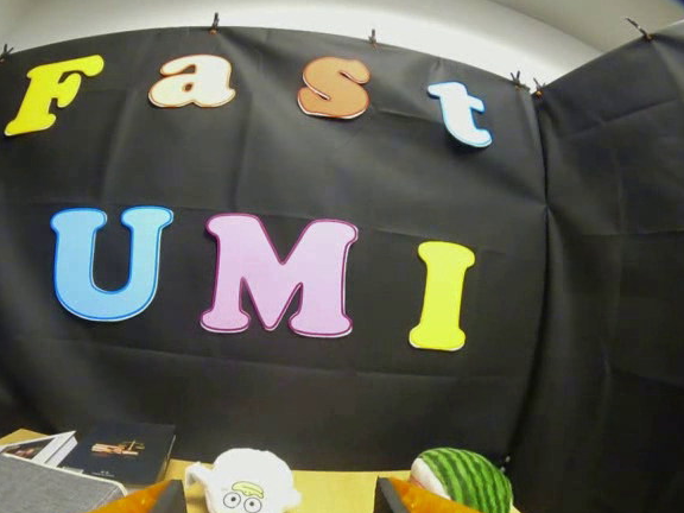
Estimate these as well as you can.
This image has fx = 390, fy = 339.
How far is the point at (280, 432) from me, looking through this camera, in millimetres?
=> ~860 millimetres
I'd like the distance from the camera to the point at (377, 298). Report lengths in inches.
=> ~37.6 inches
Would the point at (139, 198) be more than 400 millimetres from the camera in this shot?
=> yes
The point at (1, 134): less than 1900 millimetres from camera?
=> yes
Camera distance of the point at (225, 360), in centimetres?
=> ~86.5 centimetres
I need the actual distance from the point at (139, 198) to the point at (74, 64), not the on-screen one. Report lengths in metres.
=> ~0.662 metres
